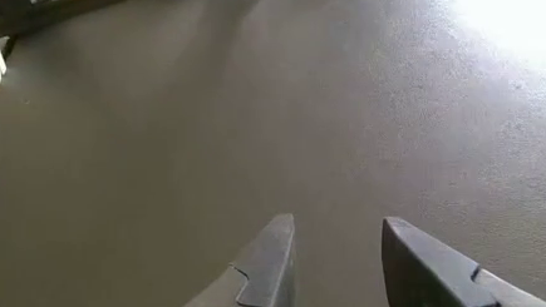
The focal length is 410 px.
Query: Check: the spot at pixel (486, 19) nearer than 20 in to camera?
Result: yes
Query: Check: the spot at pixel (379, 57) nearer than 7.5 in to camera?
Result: no
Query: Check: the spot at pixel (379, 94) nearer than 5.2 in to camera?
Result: no
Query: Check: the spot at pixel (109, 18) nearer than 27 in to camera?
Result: yes
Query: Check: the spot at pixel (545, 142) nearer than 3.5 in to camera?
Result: no
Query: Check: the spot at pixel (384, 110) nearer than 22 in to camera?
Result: yes
